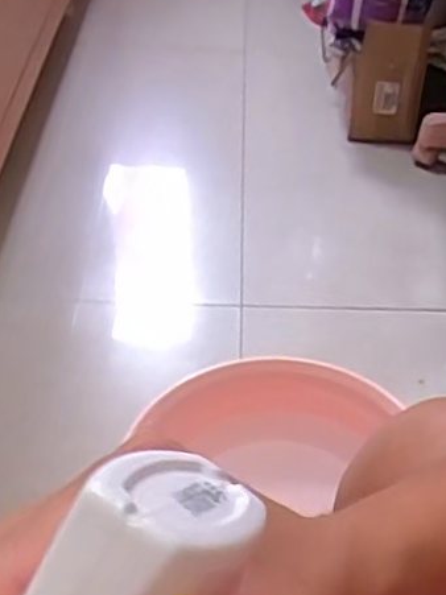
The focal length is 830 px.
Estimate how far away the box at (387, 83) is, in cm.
146.8
